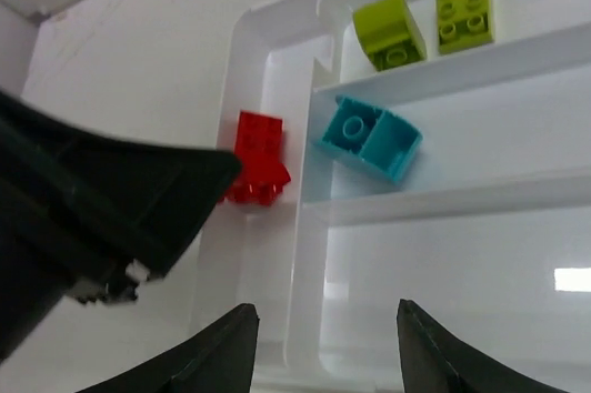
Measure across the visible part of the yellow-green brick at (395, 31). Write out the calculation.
Actual span: about 3.5 cm
Edges: (362, 47), (415, 23)
Apparent span = sqrt((415 - 362)^2 + (47 - 23)^2) = 58 px
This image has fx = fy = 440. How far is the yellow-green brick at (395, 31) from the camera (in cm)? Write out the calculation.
Depth = focal length * actual span / apparent span = 440 * 3.5 / 58 = 26.6 cm
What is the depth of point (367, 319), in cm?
26.5
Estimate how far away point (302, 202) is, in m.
0.266
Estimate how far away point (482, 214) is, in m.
0.245
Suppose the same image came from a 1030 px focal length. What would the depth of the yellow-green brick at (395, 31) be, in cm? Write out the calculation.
Depth = focal length * actual span / apparent span = 1030 * 3.5 / 58 = 62.2 cm
